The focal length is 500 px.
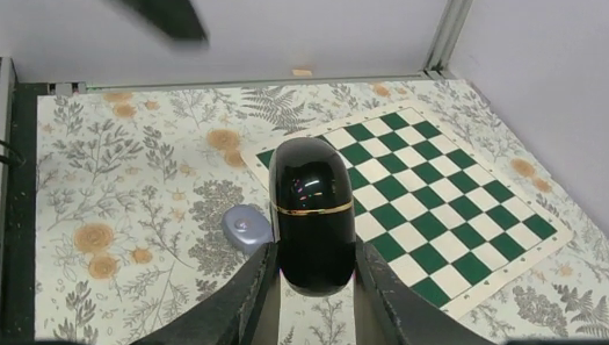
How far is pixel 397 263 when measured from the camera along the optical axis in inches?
22.76

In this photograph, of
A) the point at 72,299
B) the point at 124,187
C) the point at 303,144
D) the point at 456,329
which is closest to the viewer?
the point at 456,329

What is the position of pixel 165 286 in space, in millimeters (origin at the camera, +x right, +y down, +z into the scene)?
(-140, 115, 505)

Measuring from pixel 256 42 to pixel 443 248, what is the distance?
464 mm

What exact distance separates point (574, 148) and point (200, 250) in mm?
552

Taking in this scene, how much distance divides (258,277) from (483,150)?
72.4 cm

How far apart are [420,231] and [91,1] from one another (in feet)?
1.815

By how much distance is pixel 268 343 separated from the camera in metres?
0.109

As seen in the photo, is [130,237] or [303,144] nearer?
[303,144]

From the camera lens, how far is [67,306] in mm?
472

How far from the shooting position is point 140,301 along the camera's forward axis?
48.8cm

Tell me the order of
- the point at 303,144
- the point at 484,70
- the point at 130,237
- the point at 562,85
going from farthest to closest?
the point at 484,70, the point at 562,85, the point at 130,237, the point at 303,144

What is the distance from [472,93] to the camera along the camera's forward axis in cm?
89.6

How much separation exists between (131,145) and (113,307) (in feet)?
0.772

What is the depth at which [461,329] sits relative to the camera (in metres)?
0.082

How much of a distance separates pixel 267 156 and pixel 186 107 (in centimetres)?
14.6

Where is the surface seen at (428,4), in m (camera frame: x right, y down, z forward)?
(0.222, -0.300, 0.900)

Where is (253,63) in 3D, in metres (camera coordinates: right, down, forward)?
(-0.087, -0.187, 0.875)

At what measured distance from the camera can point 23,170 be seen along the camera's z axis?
0.588 metres

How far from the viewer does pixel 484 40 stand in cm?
87.5

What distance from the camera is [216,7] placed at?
782 mm

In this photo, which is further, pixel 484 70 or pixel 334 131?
pixel 484 70
